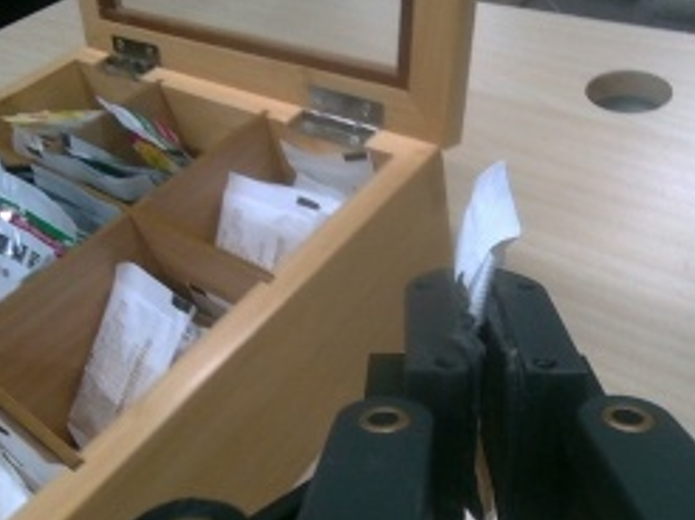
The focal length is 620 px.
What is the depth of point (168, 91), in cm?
28.1
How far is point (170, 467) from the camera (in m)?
0.16
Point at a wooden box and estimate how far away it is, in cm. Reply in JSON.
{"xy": [261, 43], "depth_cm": 26.2}
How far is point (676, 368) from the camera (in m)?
0.23
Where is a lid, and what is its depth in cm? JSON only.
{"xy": [351, 4], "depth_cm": 25.3}
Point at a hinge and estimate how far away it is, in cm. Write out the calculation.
Location: (343, 117)
Edge pixels: (335, 140), (347, 93)
Size in the image = sqrt((347 - 335)^2 + (140 - 93)^2) = 49 px
Physical size: about 1.9 cm
Depth = focal length * physical size / size in the image = 620 * 1.9 / 49 = 24.0 cm
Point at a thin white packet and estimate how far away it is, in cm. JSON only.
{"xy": [145, 334], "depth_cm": 20.0}
